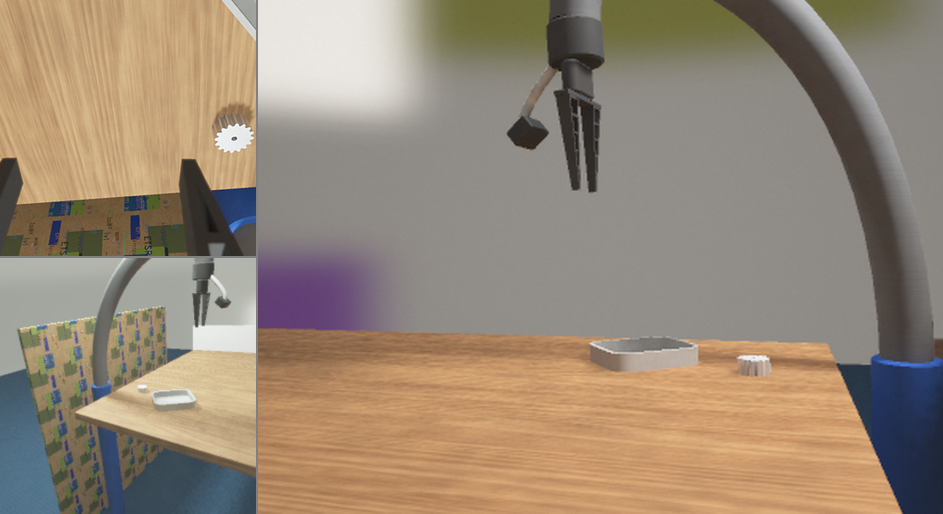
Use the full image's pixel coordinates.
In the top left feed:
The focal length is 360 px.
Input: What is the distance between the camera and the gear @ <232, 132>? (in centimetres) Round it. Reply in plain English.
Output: From the lens, the gear @ <232, 132> is about 40 cm away.
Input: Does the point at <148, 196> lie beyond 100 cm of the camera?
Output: no
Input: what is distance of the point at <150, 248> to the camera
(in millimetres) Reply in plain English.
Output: In camera coordinates, the point at <150, 248> has a depth of 691 mm.
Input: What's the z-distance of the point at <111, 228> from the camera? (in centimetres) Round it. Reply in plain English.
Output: Measured from the camera, the point at <111, 228> is 73 cm away.
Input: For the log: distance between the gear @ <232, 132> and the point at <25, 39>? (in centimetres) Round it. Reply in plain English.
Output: Measured point to point, the gear @ <232, 132> and the point at <25, 39> are 24 cm apart.
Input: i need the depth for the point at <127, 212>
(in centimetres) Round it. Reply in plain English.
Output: The distance from the camera to the point at <127, 212> is 76 cm.
